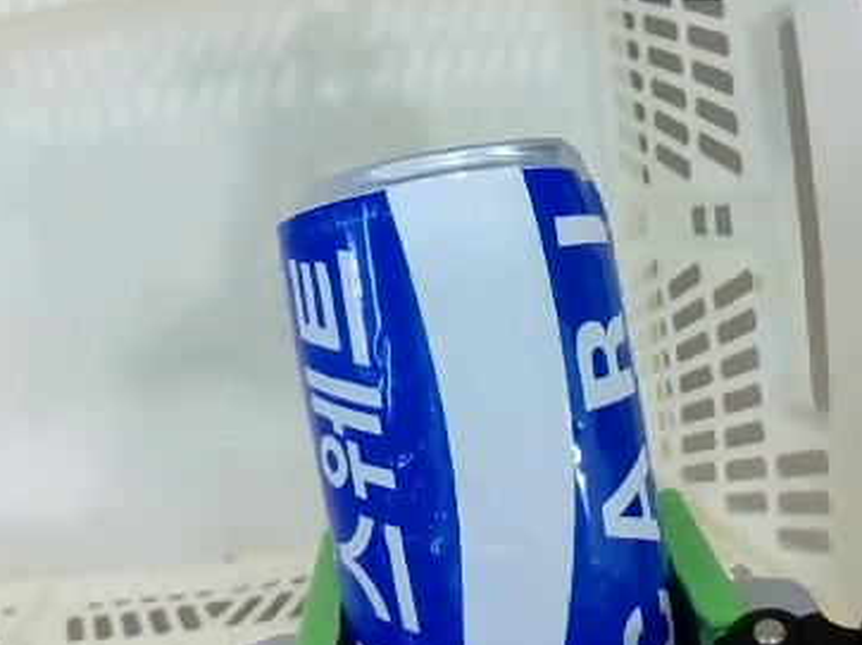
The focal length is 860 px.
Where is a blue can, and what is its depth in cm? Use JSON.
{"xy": [456, 308], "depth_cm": 10.6}
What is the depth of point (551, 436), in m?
0.107
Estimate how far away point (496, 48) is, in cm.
34.1
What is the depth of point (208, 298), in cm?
32.9
